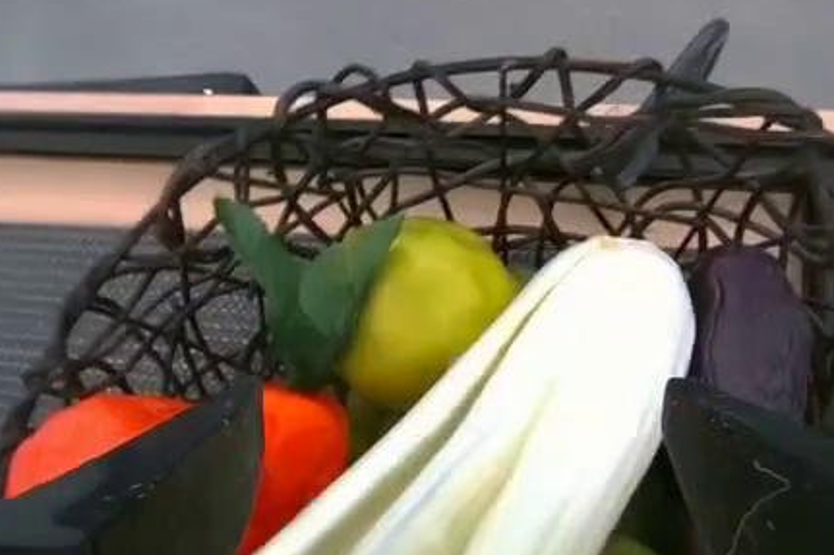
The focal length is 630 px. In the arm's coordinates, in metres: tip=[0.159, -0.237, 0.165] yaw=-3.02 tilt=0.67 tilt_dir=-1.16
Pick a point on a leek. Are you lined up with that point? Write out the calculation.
Leek: at (517, 424)
Spot straight below the gripper: (500, 421)
Offset right in the picture: about 0.004 m
Offset up in the picture: about 0.000 m
Picture right, in the arm's axes = (cos(yaw), sin(yaw)) = (cos(-3.02), sin(-3.02)) = (-0.993, -0.121)
Picture up, in the arm's axes = (-sin(yaw), cos(yaw)) = (0.121, -0.993)
Move = offset right * picture right + offset up * picture up = 0.004 * (-0.993, -0.121) + 0.000 * (0.121, -0.993) = (-0.004, 0.000) m
New position = tip + move = (0.159, -0.237) + (-0.004, 0.000) = (0.155, -0.237) m
Length of the move = sqrt((-0.004)^2 + 0.000^2) = 0.004 m
Lined up (within 0.02 m)? 0.004 < 0.02, so yes
